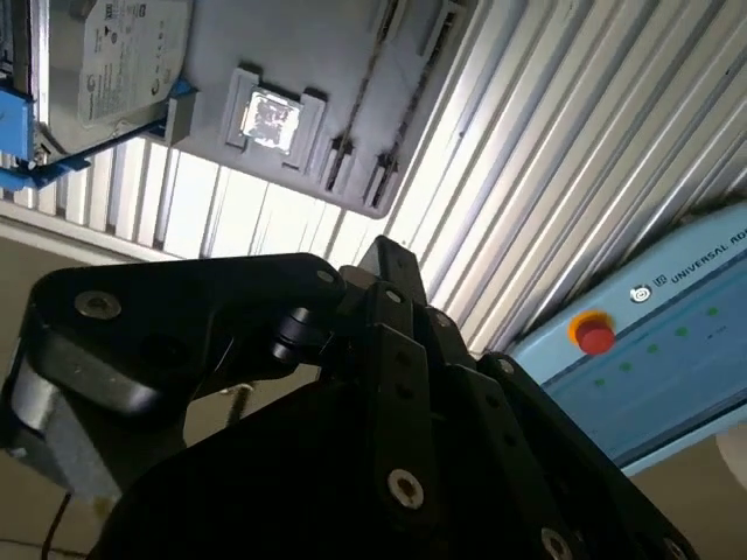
How far from the camera would you say the red button is?
Roughly 37.5 cm.
The red button — how wide is it in reality?
About 3.0 cm, judging by the image.
Guess how far the grey holder tray is from the lens.
Maybe 30.8 cm.
What's the camera's distance to the small square CPU chip?
32.2 cm or so.
